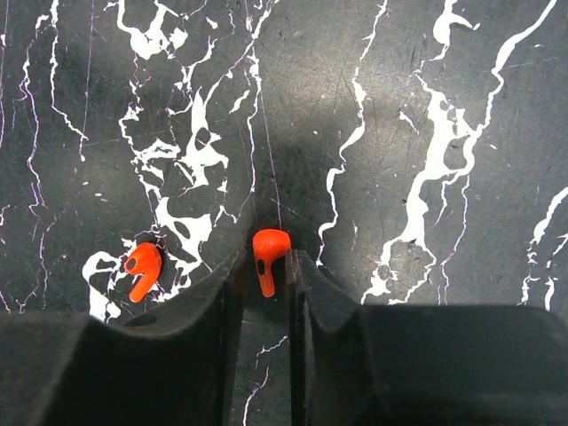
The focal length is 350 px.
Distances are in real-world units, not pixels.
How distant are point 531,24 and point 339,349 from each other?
0.485 feet

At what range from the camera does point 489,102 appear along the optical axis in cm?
13.6

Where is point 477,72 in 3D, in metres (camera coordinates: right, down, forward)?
(0.075, -0.056, 0.134)

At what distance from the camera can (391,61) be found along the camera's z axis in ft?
0.448

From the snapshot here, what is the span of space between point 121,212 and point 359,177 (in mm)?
111

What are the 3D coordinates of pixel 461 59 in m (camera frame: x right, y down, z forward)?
(0.069, -0.061, 0.134)

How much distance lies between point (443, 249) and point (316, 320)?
0.332 feet

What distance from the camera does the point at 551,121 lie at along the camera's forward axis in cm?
13.5

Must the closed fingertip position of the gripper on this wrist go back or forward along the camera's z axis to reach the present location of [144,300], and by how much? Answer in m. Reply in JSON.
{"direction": "forward", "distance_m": 0.024}

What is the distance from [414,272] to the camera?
0.510 feet

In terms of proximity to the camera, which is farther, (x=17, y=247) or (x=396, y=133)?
(x=17, y=247)

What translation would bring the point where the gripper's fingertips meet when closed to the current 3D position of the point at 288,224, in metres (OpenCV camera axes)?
(0.010, -0.013, 0.007)

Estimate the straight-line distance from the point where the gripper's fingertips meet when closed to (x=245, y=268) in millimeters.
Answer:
17

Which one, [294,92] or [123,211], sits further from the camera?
[123,211]

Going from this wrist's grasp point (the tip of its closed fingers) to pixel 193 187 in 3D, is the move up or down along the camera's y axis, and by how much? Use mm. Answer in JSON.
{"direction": "up", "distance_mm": 30}

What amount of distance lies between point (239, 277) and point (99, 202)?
0.270ft

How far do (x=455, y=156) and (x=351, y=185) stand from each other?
0.143 feet

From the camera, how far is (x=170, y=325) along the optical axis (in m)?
0.069

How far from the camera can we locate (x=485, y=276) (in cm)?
15.3

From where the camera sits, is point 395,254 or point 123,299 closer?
point 395,254

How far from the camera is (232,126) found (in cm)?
14.9

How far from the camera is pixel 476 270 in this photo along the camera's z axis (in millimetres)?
152

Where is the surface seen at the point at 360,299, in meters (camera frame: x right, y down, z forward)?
(0.035, 0.038, 0.161)

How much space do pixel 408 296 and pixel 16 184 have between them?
19.3cm

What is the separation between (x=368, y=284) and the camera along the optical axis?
0.159m
